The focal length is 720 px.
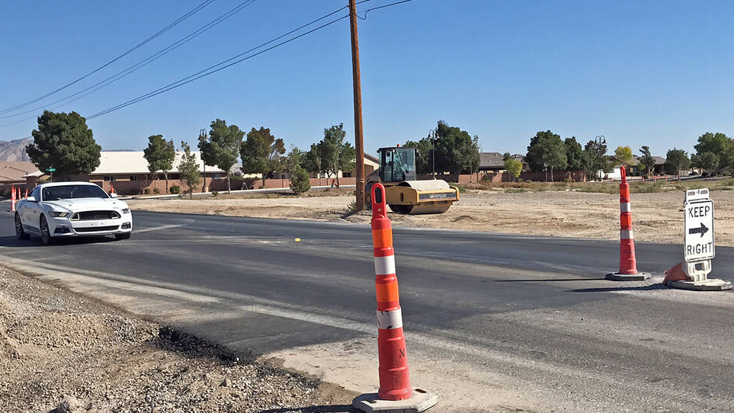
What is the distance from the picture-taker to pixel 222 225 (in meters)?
23.7

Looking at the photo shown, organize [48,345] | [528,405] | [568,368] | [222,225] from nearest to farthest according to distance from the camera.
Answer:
[528,405] < [568,368] < [48,345] < [222,225]

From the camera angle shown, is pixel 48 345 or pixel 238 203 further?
pixel 238 203

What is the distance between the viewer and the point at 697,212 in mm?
8789

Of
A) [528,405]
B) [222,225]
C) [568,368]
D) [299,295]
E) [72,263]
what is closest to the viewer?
[528,405]

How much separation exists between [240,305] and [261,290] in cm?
111

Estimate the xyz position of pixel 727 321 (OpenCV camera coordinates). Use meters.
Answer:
(3.41, 1.08, 6.77)

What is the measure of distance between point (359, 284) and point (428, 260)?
2971 millimetres

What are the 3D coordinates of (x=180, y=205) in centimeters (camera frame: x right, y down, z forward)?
(-1215, -7, 4734)

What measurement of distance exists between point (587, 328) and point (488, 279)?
3.39 meters

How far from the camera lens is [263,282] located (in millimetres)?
10271

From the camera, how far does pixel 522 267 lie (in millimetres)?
11141

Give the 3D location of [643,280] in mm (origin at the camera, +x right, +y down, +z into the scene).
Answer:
(3603, 958, 9352)

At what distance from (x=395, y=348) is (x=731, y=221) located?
21679 millimetres

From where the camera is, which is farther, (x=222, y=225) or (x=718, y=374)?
(x=222, y=225)

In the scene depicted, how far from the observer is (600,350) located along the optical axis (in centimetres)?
581

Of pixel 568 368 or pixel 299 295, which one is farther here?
pixel 299 295

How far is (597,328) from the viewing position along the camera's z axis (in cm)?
658

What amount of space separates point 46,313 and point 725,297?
292 inches

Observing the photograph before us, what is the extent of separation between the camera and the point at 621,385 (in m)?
4.87

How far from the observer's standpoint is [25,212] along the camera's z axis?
18091 mm

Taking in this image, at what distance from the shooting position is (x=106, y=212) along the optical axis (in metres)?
16.9

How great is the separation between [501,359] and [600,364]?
0.74 m
